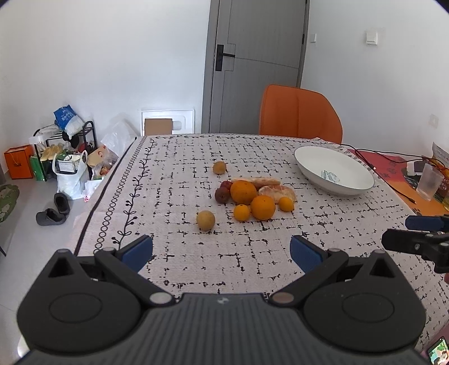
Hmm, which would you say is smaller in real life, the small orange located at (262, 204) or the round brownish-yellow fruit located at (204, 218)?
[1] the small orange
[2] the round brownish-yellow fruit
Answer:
2
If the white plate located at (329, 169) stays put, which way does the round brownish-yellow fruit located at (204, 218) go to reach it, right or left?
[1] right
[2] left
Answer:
1
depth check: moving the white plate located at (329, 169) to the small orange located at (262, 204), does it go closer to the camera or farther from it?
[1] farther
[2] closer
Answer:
2
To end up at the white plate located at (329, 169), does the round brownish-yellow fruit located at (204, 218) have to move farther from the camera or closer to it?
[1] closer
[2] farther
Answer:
2
